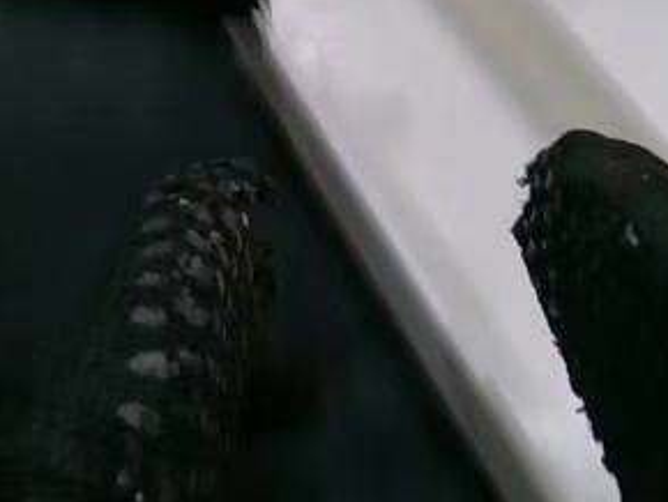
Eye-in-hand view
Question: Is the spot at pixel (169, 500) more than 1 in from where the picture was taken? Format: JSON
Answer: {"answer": true}

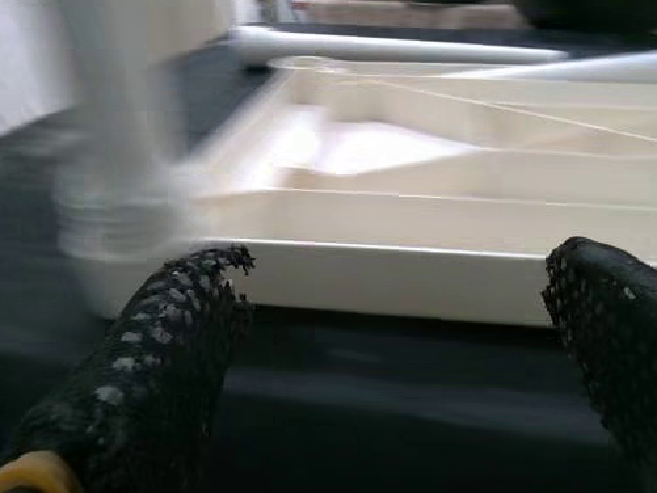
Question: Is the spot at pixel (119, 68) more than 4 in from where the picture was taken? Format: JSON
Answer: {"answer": true}

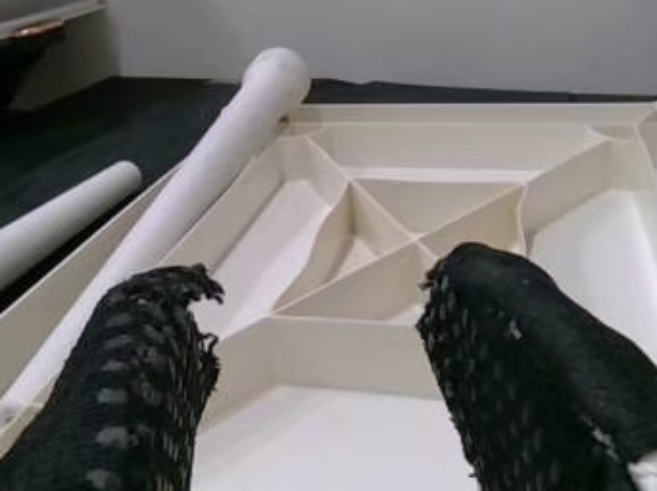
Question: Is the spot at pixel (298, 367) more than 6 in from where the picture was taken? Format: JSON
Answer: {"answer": true}

